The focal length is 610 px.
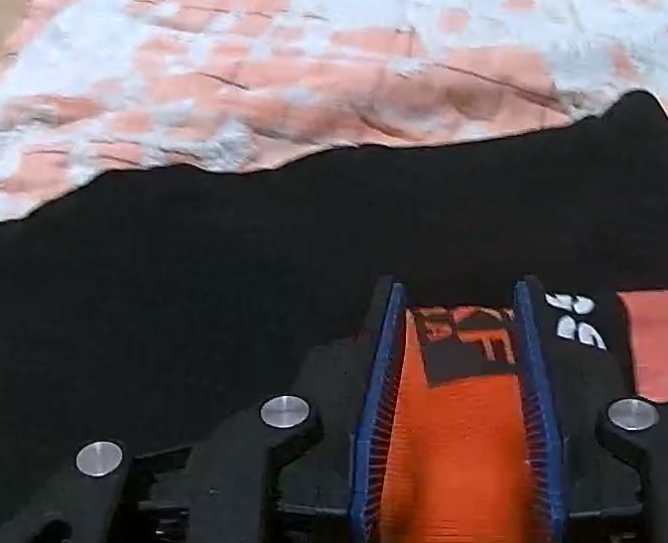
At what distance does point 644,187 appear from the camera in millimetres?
225

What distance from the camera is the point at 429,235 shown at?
0.216 metres

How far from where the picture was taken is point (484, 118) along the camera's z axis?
263 mm

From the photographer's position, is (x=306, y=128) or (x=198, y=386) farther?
(x=306, y=128)

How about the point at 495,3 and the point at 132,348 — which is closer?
the point at 132,348

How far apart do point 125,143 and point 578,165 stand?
0.191m

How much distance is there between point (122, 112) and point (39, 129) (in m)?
0.046

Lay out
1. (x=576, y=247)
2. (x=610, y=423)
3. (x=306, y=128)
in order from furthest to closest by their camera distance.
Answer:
(x=306, y=128)
(x=576, y=247)
(x=610, y=423)

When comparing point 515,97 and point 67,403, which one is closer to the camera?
point 67,403

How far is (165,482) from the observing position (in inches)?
3.00

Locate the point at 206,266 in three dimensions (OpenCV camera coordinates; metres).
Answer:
(-0.044, -0.001, 0.208)

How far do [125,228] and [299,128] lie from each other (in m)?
0.088

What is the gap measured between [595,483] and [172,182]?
189 millimetres

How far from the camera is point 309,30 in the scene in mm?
310

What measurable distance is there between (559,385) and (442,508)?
0.080 m

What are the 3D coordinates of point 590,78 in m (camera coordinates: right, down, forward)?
(0.126, -0.094, 0.272)

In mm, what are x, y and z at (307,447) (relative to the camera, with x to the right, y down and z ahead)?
(-4, 23, 79)

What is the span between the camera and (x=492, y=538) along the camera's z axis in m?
0.144

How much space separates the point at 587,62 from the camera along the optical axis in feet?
0.902

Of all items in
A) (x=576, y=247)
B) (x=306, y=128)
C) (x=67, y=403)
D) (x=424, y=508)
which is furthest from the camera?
(x=306, y=128)

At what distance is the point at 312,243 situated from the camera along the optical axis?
216 millimetres

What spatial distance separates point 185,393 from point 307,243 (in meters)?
0.068

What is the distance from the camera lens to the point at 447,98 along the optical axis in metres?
0.260
